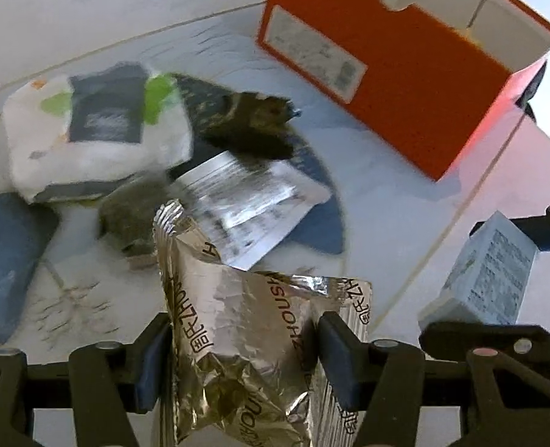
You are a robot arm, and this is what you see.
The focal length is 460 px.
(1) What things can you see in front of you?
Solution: You can see a shiny brownish foil packet, a white packet with green and dark patches, a smaller silvery-white packet, a dark brown crumpled item, an orange-red box and a pale block-shaped item.
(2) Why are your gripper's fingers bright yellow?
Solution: They aren't yellow; your gripper's fingers are black.
(3) The surface at x=309, y=199 and the crumpled foil packet @ x=246, y=357: which one is nearer to the camera?
Solution: That's the crumpled foil packet @ x=246, y=357.
(4) camera to the surface at x=348, y=404 distance pls
Solution: I'd estimate 97 mm.
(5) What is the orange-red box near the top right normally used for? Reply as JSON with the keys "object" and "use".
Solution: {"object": "orange-red box", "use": "holding or storing things"}
